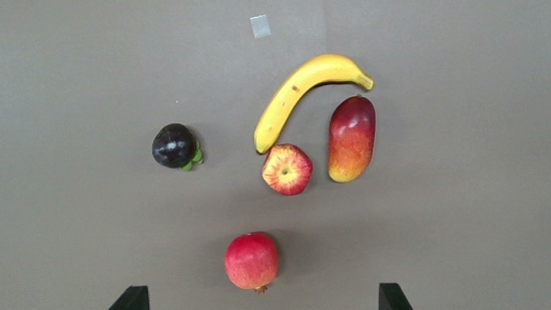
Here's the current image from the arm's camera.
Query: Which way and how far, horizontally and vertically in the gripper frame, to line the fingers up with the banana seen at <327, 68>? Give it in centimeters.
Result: 5.8 cm right, then 13.4 cm up
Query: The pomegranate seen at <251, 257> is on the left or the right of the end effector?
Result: left
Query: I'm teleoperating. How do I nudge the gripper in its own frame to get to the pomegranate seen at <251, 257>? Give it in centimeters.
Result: 4.5 cm left, then 12.4 cm down, then 36.3 cm forward
